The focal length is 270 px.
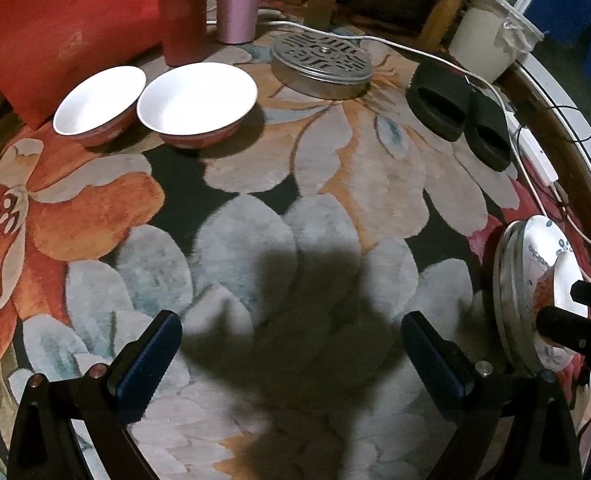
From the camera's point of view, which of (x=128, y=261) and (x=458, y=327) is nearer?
(x=128, y=261)

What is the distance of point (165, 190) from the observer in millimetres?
210

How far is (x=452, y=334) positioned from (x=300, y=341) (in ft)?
0.473

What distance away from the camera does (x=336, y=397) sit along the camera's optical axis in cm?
17.2

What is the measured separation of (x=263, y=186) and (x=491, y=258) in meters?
0.265

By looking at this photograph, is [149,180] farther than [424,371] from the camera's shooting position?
Yes

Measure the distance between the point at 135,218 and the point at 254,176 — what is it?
11.1 centimetres

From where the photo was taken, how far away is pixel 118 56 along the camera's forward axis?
231 millimetres

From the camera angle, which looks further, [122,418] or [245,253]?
[245,253]

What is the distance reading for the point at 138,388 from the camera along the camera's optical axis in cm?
6.7

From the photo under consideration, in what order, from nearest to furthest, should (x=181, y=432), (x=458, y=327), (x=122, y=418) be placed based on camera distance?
1. (x=122, y=418)
2. (x=181, y=432)
3. (x=458, y=327)

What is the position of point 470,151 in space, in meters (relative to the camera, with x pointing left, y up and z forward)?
(-0.261, 0.132, 0.318)

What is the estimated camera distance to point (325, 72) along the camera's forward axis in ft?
0.840

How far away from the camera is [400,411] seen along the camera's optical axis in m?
0.173

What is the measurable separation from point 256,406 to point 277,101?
0.975 ft

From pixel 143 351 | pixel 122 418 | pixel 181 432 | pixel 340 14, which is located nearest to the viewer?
pixel 122 418

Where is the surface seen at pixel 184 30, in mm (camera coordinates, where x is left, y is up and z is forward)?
(137, 257, 230)

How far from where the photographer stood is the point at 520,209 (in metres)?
0.300

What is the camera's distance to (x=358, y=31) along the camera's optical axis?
1.354 ft

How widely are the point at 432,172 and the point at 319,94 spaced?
6.37 inches

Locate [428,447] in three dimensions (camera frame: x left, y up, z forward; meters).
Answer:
(-0.119, -0.185, 0.160)

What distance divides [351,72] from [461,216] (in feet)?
0.690

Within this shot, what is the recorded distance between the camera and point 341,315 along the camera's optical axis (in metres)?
0.197
